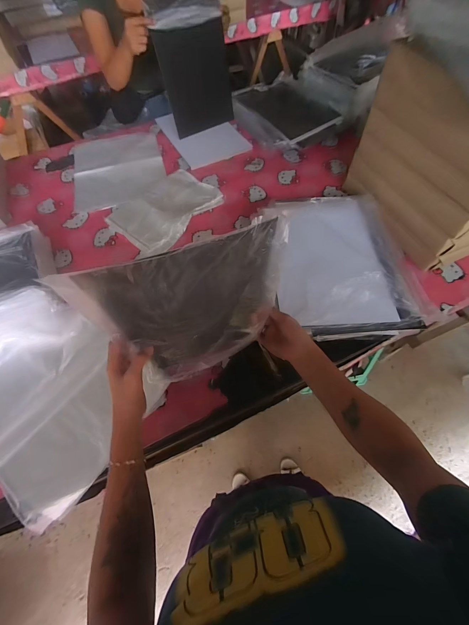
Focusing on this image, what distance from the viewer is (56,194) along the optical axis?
1023mm

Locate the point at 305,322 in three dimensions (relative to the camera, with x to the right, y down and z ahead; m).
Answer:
(0.160, 0.022, 0.638)

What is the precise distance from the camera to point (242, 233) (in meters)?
0.349

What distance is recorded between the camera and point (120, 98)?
1268 millimetres

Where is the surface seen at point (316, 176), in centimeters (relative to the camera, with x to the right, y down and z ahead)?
(28.9, -48.1, 100.5)

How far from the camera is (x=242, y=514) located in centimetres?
38.4

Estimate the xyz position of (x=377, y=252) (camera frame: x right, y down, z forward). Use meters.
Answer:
(0.349, -0.146, 0.693)

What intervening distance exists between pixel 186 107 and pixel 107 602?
4.541 ft

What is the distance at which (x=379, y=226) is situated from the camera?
79.4 cm

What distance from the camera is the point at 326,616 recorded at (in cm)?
21.0

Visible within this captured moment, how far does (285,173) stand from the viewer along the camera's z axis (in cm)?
101.3

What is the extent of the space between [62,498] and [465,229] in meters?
1.025

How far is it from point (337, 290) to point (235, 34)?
2.320 meters

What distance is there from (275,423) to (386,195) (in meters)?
1.140

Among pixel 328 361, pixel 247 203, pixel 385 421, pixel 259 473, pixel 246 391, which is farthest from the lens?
pixel 259 473

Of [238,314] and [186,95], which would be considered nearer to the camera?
[238,314]

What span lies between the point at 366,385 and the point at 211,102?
1528 millimetres

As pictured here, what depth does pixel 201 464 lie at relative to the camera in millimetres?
1393

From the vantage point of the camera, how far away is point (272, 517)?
0.306 m

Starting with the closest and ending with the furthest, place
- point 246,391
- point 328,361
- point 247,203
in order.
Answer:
point 328,361 → point 246,391 → point 247,203

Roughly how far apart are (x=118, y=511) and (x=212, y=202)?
2.742 feet

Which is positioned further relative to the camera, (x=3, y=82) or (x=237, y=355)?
(x=3, y=82)

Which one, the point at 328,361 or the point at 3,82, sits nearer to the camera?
the point at 328,361
